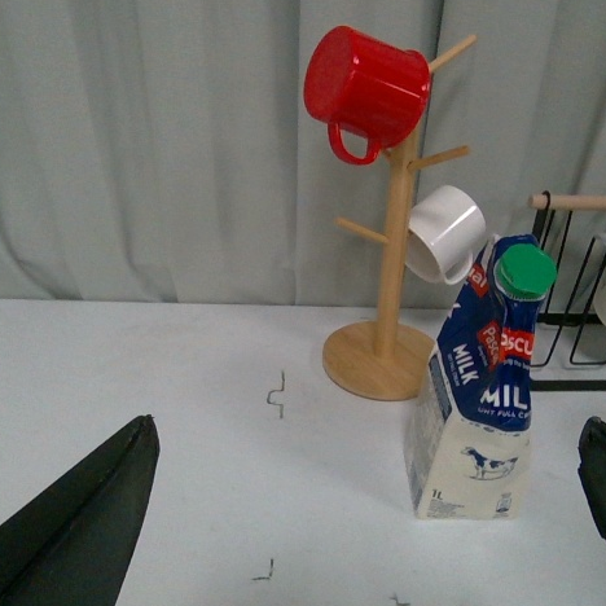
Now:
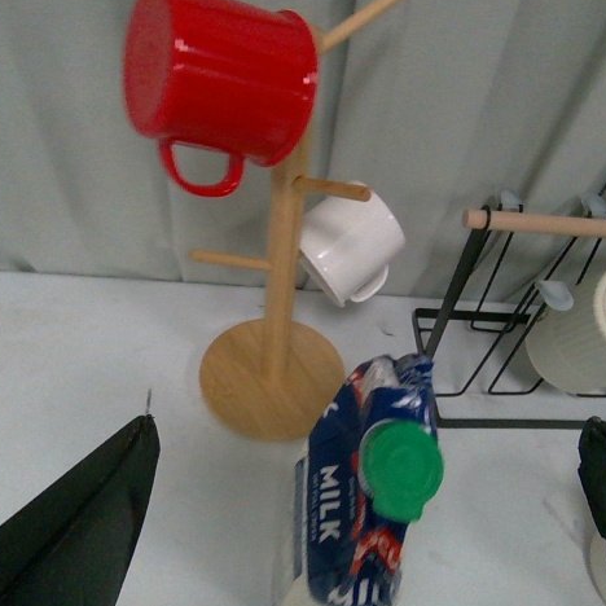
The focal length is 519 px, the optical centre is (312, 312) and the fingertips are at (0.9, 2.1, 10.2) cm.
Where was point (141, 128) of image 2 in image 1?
[318, 115]
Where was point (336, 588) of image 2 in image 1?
[486, 389]
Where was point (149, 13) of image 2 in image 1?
[332, 42]
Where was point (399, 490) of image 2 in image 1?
[533, 274]
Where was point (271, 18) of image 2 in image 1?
[403, 51]
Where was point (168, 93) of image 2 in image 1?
[343, 88]
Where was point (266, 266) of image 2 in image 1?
[384, 240]
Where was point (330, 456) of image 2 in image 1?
[460, 339]
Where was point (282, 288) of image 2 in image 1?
[397, 258]
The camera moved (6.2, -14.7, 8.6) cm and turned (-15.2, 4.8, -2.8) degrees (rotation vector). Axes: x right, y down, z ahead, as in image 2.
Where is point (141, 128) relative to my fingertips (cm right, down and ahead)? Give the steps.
In image 1: (318, 115)
Lens distortion: small
Without the rotation = (318, 115) rotated by (15.2, -4.8, 2.8) degrees = (287, -66)
Disparity in y = -66 − 128 = -194 px
Pixels from centre = -66 − 312 = -378 px
Depth = (focal length × move down − pixels from centre × move ahead) / disparity = (519 × (-14.7) − (-378) × 8.6) / (-194) = (-7629.3 − (-3250.8)) / (-194) = -4378.5 / (-194) = 22.6 cm
Right of the camera = (x − centre x) × depth / focal length = (141 − 312) × 22.6 / 519 = -7.4 cm
Down from the camera = (y − centre y) × depth / focal length = (128 − 312) × 22.6 / 519 = -8.0 cm
Offset = (right, down, depth) − fingertips = (-7.4, -8.0, 22.6) − (0.9, 2.1, 10.2) = (-8.3, -10.1, 12.4) cm
Between the fingers? no
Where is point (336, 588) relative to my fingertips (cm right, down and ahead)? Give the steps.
In image 1: (486, 389)
Lens distortion: small
Without the rotation = (486, 389) rotated by (15.2, -4.8, 2.8) degrees = (437, 257)
Disparity in y = 257 − 588 = -331 px
Pixels from centre = 257 − 312 = -55 px
Depth = (focal length × move down − pixels from centre × move ahead) / disparity = (519 × (-14.7) − (-55) × 8.6) / (-331) = (-7629.3 − (-473)) / (-331) = -7156.3 / (-331) = 21.6 cm
Right of the camera = (x − centre x) × depth / focal length = (336 − 312) × 21.6 / 519 = 1.0 cm
Down from the camera = (y − centre y) × depth / focal length = (588 − 312) × 21.6 / 519 = 11.5 cm
Offset = (right, down, depth) − fingertips = (1.0, 11.5, 21.6) − (0.9, 2.1, 10.2) = (0.1, 9.4, 11.4) cm
Between the fingers? no
